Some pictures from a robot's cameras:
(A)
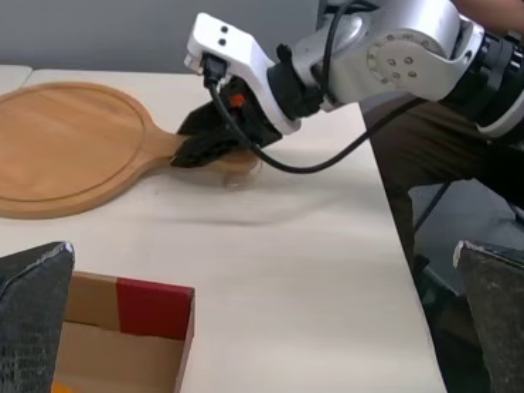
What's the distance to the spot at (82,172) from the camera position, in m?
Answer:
0.483 meters
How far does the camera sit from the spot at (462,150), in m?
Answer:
1.106 meters
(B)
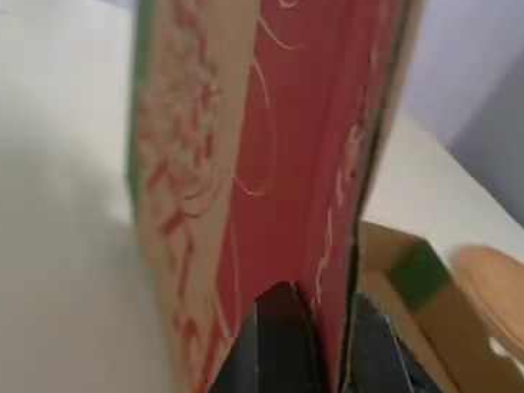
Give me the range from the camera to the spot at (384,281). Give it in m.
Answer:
0.426 meters
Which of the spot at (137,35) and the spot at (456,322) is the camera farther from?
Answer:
The spot at (456,322)
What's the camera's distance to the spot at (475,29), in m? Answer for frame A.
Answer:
0.383 meters
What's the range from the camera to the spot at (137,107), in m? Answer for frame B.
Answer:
0.254 meters
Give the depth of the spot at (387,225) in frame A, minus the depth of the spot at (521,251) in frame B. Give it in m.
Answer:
-0.205 meters
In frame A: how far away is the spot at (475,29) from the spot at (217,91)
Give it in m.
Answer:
0.183 meters
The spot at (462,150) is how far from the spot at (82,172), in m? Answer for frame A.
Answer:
0.828 meters
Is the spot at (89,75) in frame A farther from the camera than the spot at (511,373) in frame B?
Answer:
Yes
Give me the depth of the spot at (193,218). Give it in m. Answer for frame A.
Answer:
0.461 meters
